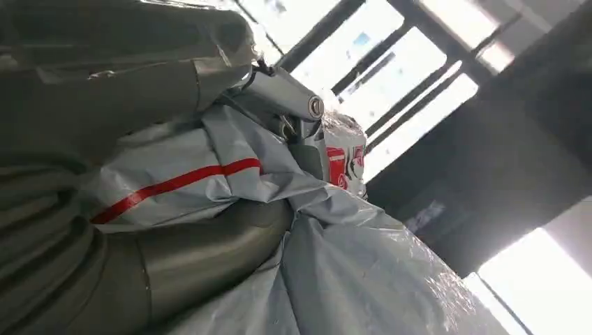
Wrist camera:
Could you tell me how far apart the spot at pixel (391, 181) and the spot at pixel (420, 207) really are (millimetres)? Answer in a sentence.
The straight-line distance between the spot at pixel (391, 181) and the spot at pixel (420, 207) is 37 millimeters.
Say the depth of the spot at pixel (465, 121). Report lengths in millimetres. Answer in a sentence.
The spot at pixel (465, 121) appears at a camera distance of 281 millimeters.
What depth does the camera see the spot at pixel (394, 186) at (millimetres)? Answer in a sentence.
Relative to the camera, the spot at pixel (394, 186) sits at a depth of 301 millimeters.
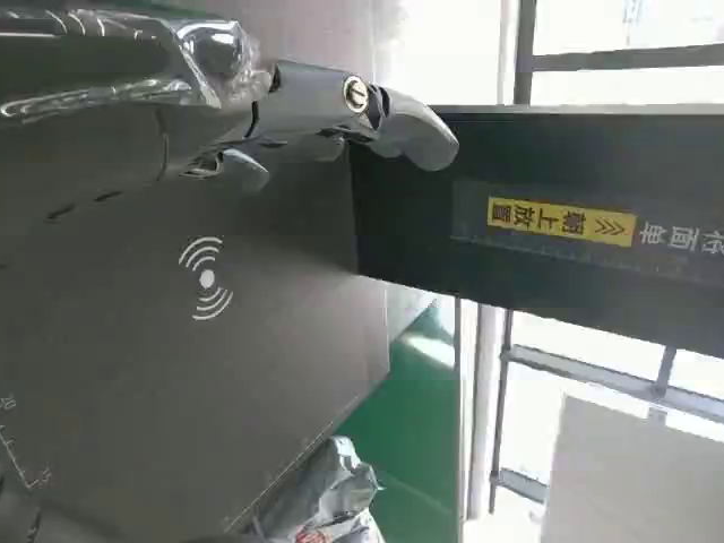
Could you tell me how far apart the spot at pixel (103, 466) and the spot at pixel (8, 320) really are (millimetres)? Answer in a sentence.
The straight-line distance between the spot at pixel (103, 466) and the spot at pixel (8, 320) is 90 millimeters.
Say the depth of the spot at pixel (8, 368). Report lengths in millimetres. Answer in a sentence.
The spot at pixel (8, 368) appears at a camera distance of 188 millimeters.
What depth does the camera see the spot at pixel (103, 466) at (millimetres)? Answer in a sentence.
Relative to the camera, the spot at pixel (103, 466) sits at a depth of 230 millimeters.
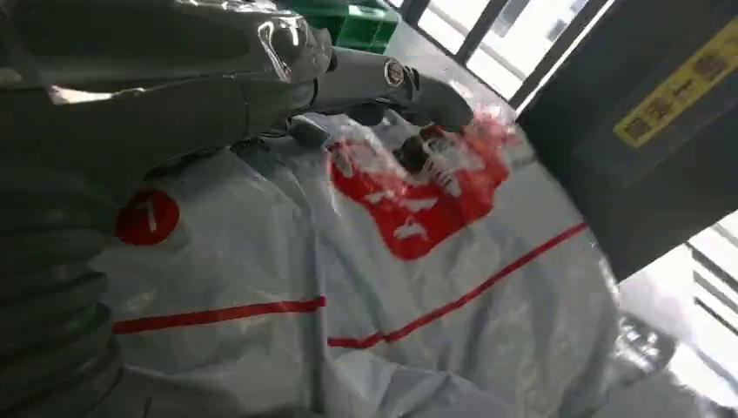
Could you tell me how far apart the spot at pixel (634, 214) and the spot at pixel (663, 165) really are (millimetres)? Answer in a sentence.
The straight-line distance between the spot at pixel (634, 214) and the spot at pixel (663, 165) is 33 millimeters.
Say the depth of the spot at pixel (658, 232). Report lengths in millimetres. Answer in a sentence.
The spot at pixel (658, 232) appears at a camera distance of 224 millimeters.
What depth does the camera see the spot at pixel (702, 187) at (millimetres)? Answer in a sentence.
Relative to the camera, the spot at pixel (702, 187) sits at a depth of 208 millimeters.
